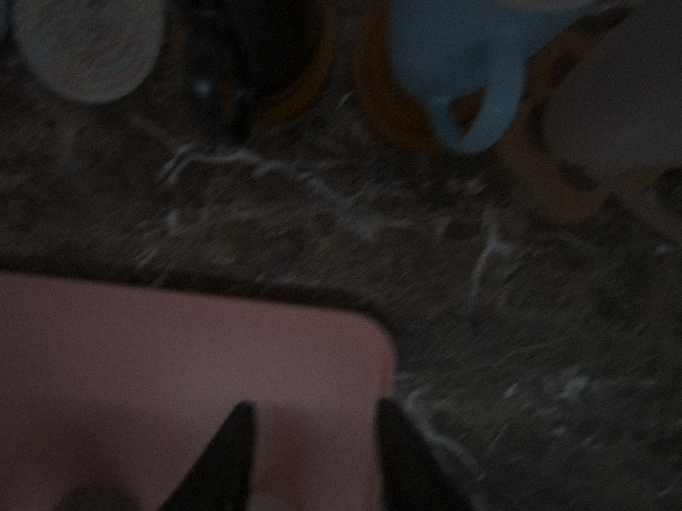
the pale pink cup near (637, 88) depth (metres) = 0.137
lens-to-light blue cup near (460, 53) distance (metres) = 0.125
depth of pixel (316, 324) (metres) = 0.212
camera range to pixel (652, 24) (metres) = 0.131
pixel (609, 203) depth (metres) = 0.224
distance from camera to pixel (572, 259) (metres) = 0.225
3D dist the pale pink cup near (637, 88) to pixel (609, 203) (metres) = 0.112
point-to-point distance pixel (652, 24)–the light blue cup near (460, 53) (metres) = 0.080
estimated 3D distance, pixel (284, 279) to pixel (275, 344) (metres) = 0.046
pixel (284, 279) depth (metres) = 0.212
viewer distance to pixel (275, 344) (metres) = 0.212
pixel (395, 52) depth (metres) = 0.161
